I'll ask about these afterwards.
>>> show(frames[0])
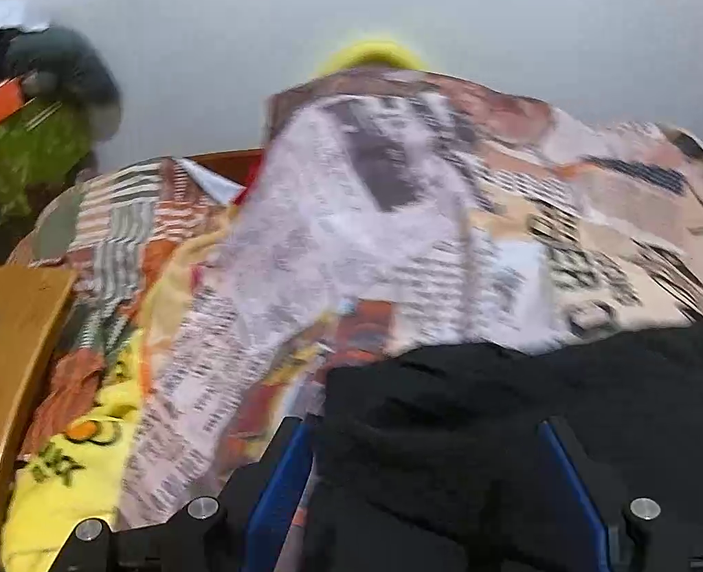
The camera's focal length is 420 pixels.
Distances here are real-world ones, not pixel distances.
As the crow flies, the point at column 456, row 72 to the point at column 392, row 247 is 1013 millimeters.
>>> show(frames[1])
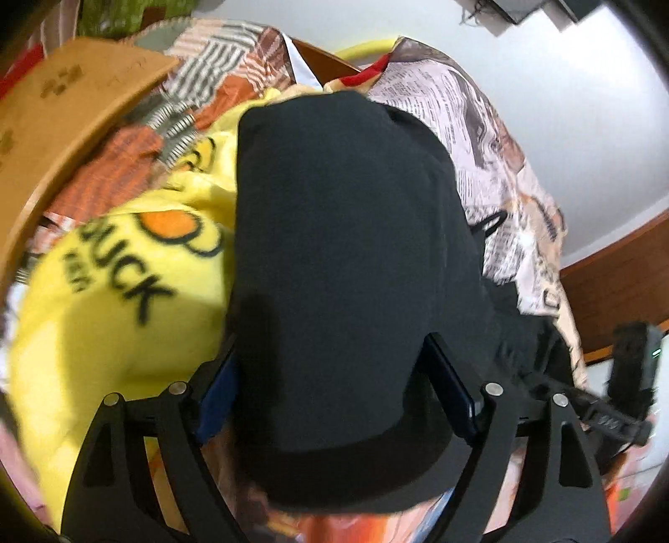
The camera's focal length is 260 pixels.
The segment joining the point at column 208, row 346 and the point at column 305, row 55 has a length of 613 millimeters.
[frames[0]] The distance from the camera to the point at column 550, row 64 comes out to 1085 millimeters.
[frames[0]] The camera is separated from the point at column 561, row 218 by 447 millimeters.
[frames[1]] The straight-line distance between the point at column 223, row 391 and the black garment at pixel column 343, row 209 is 78 millimeters.
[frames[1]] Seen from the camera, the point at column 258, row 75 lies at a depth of 402 millimeters.
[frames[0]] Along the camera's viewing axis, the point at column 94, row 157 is 1320 millimeters out.
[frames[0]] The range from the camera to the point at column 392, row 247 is 386 millimeters.
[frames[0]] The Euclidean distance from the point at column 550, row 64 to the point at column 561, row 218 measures 957 millimeters.
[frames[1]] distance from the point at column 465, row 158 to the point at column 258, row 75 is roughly 435 millimeters
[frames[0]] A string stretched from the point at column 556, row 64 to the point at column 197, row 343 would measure 1278 millimeters.
